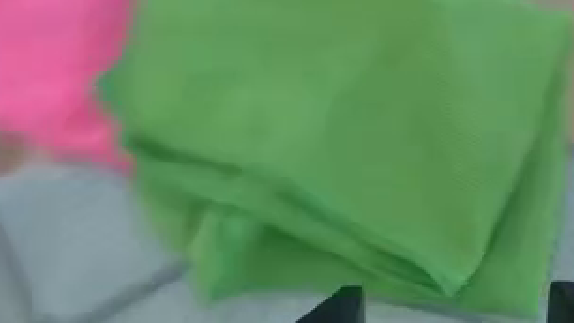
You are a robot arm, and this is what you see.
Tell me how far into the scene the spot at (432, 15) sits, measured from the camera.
~0.276 meters.
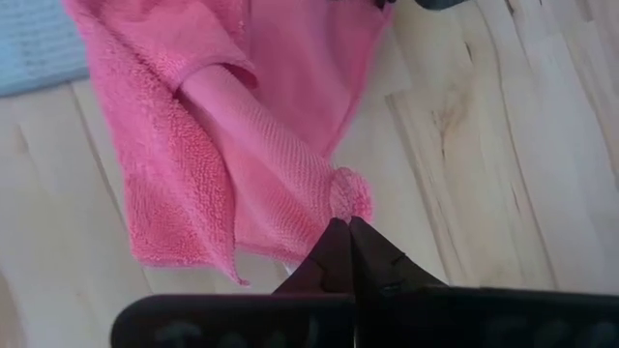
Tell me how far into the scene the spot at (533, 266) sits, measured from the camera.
~0.219 meters.
